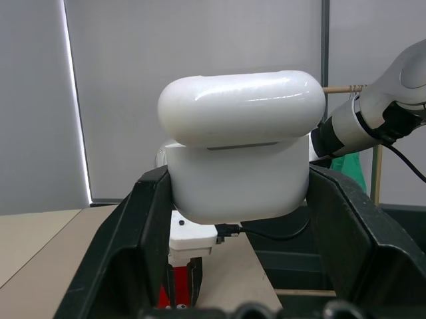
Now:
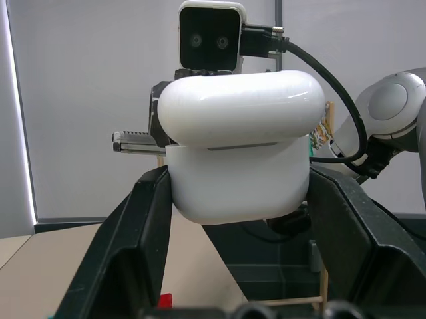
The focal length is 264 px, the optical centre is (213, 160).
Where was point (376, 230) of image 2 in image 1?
on the gripper
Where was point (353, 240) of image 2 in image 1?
on the gripper
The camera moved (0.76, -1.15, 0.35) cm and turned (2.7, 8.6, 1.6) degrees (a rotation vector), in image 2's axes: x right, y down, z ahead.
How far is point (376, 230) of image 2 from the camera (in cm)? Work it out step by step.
Same point in image 1: it moves with the camera, so can't triangulate
Estimated depth ≈ 6.1 cm
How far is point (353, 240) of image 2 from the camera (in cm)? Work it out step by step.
Same point in image 1: it moves with the camera, so can't triangulate
Estimated depth ≈ 6.5 cm
